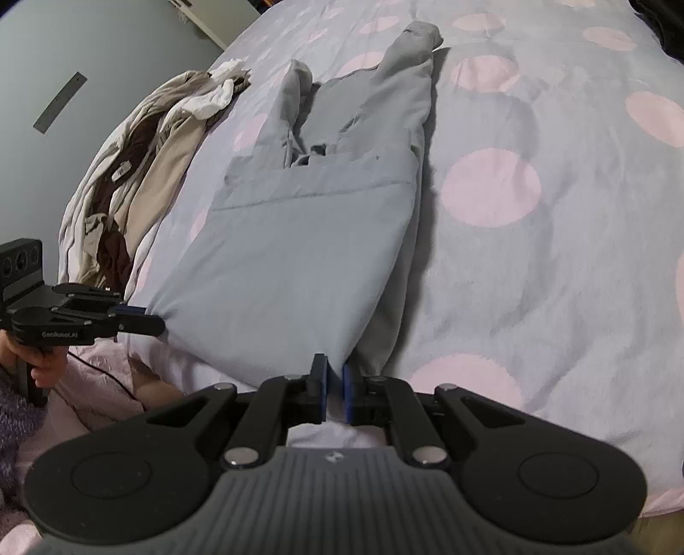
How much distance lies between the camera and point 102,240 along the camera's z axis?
1.493 ft

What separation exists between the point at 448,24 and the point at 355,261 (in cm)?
39.1

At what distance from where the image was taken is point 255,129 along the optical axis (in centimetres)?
40.8

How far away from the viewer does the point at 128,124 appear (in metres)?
0.47

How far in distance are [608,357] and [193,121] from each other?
650 mm

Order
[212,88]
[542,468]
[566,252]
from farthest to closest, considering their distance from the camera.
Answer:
[212,88]
[566,252]
[542,468]

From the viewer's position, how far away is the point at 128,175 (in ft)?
1.57

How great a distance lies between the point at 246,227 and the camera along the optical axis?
24.9 cm

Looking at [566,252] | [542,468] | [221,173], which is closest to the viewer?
[542,468]

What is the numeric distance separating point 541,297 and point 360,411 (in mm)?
127

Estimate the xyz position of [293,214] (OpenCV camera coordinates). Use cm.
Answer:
(-3.1, -5.2, 22.2)

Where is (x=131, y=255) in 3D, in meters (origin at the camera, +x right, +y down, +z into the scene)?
(-0.344, -0.054, 0.456)

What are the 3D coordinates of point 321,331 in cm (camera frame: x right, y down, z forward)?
(-0.8, 2.2, 16.6)

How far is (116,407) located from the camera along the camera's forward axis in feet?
1.10

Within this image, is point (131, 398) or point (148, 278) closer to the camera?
point (131, 398)

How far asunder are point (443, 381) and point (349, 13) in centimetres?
70.9

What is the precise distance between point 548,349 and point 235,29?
2608mm

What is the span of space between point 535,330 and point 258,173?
0.850 ft

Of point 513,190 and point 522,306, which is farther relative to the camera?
point 513,190

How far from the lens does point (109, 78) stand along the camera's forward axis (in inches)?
46.19

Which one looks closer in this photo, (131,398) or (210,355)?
(210,355)

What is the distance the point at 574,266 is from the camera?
0.482 feet

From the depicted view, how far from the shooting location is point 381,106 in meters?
0.26
